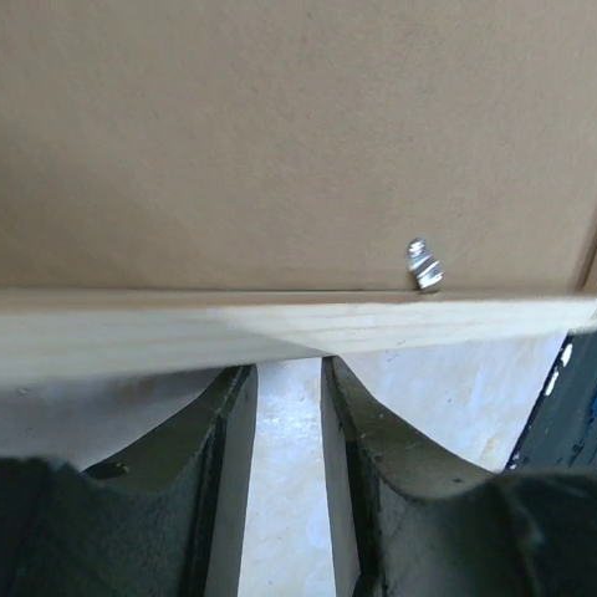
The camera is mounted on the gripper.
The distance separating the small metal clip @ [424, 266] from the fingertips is 66mm.
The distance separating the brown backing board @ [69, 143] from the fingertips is 79mm.
